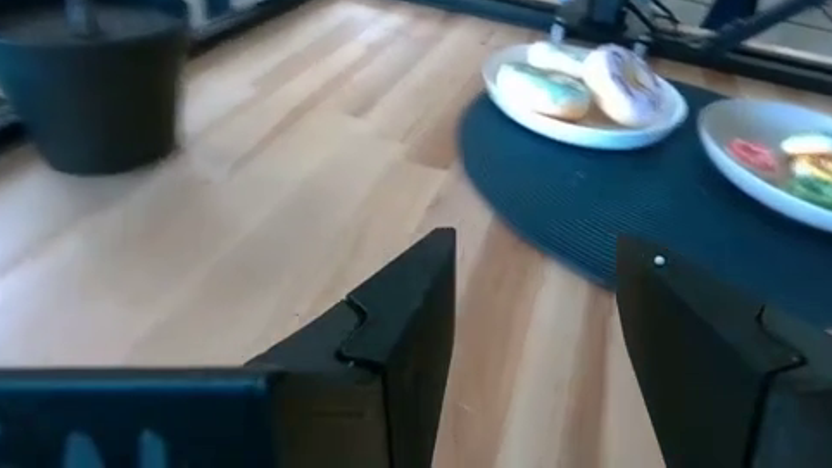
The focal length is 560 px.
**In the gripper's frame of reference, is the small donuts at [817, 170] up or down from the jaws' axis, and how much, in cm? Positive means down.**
11

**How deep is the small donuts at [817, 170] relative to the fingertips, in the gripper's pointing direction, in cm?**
35

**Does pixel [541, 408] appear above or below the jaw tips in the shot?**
Below

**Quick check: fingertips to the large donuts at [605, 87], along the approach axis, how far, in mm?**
413

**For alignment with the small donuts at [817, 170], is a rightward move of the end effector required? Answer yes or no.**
Yes

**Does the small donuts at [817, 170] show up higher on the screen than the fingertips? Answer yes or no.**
Yes

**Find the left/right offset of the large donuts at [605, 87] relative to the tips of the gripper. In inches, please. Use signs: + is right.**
3

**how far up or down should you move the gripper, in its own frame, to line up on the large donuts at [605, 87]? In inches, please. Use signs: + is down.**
2

